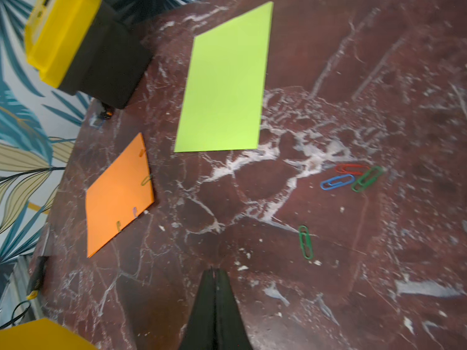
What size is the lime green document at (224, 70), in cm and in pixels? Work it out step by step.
True span: about 21.2 cm
Opposite edges: (215, 150), (231, 20)
Span in pixels = sqrt((231 - 215)^2 + (150 - 20)^2) = 131 px
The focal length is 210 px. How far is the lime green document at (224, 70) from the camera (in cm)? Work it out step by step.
Depth = focal length * true span / span in pixels = 210 * 21.2 / 131 = 34.0 cm
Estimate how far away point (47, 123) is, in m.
0.646
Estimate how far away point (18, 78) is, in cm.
58.1
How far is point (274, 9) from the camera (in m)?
0.303
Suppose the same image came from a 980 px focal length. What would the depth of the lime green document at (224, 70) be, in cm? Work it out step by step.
Depth = focal length * true span / span in pixels = 980 * 21.2 / 131 = 158.6 cm
